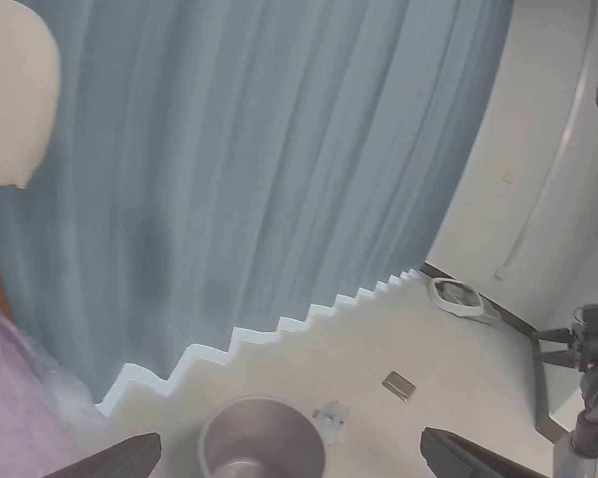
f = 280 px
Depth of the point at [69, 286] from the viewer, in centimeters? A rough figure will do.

40 cm

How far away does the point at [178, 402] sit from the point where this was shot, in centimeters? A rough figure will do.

64 cm

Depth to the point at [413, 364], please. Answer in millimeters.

1077 mm

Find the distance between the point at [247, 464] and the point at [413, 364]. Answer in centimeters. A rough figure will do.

83 cm

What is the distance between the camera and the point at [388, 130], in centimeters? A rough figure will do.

103 cm

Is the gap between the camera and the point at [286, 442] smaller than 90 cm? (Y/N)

Y

